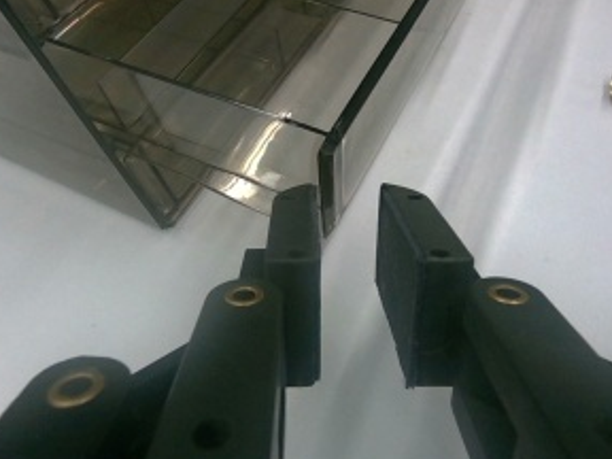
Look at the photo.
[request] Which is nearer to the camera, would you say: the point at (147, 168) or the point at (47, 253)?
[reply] the point at (147, 168)
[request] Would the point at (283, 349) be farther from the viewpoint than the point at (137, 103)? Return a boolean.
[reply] false
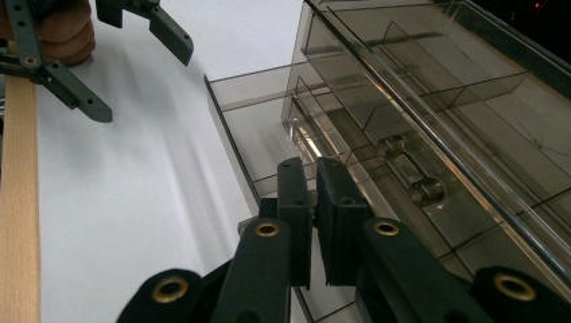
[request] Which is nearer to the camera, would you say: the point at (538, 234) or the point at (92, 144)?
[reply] the point at (538, 234)
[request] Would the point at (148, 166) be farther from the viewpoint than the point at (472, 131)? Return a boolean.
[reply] true
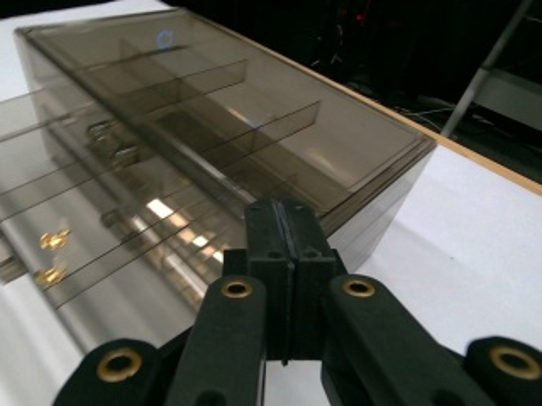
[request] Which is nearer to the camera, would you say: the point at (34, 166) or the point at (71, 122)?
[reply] the point at (71, 122)
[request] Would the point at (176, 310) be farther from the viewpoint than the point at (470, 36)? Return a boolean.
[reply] false
